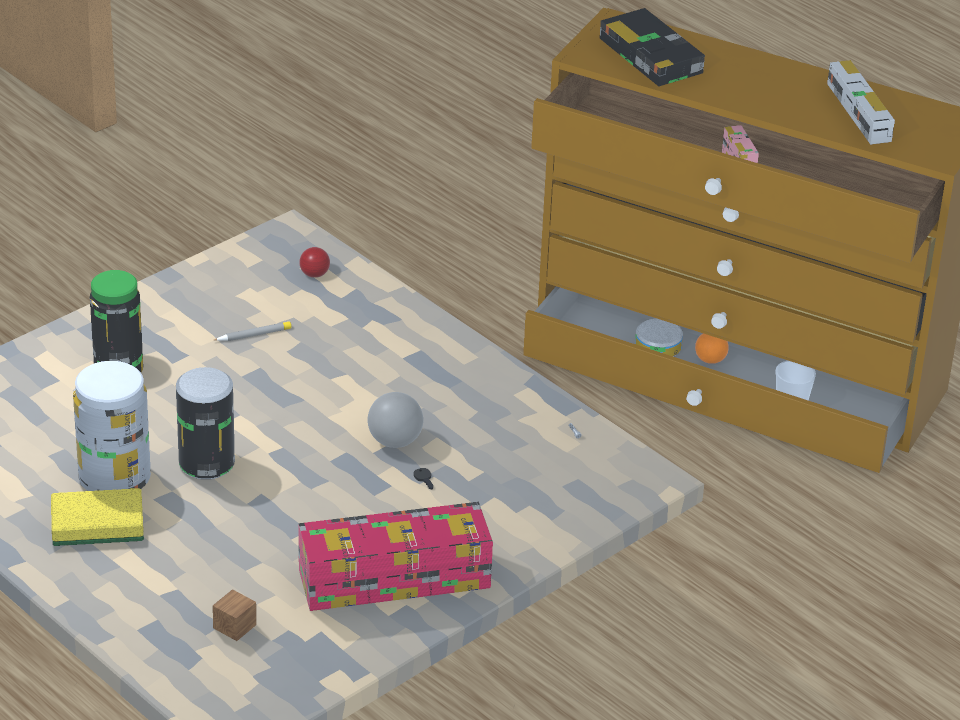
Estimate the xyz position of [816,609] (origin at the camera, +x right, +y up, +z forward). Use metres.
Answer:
(0.547, -0.405, 4.465)

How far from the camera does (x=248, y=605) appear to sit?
3.009 metres

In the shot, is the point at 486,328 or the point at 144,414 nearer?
the point at 144,414

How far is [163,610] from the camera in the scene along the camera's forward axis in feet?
10.000

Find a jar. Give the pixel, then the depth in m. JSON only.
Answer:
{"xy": [111, 427], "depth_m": 3.129}

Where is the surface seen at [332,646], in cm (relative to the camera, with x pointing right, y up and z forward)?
(-16.2, -31.4, 301.1)

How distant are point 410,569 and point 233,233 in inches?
90.44

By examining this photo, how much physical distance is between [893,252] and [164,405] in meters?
1.546

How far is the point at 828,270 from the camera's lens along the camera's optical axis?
465.4cm

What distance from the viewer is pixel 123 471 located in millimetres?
3171

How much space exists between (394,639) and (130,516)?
0.349 metres

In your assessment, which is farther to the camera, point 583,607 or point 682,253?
point 682,253

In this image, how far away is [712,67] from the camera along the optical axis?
470.0cm

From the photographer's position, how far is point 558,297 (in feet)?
16.433

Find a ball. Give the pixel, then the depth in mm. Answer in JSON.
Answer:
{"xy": [395, 419], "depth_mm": 3247}

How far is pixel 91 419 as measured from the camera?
3.126m

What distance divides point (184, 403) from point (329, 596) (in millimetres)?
299

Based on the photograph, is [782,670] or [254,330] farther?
[782,670]

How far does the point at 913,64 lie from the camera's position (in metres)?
5.859
